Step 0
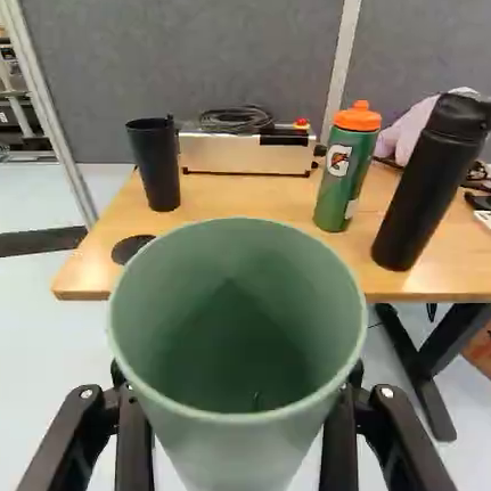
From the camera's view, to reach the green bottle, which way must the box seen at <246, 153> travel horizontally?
right
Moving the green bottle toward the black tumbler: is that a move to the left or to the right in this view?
left
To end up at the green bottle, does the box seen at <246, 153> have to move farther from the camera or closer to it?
closer
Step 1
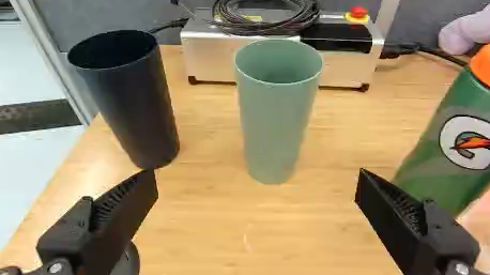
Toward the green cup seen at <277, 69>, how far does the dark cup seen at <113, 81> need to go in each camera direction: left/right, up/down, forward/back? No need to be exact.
right: 16 cm, up: 2 cm and forward: 6 cm
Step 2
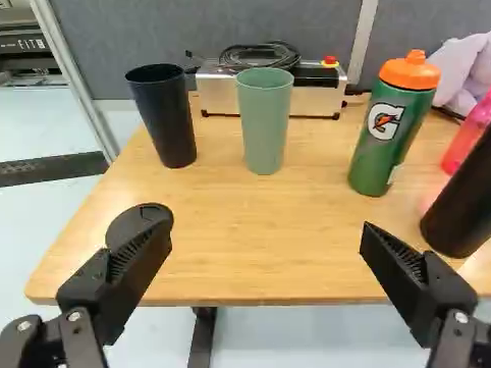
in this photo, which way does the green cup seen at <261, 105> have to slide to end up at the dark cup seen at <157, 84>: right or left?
left
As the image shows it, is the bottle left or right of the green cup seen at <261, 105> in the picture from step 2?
right
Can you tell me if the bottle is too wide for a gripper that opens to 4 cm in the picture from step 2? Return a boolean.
true
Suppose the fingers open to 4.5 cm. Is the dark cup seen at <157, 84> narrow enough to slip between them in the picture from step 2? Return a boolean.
false
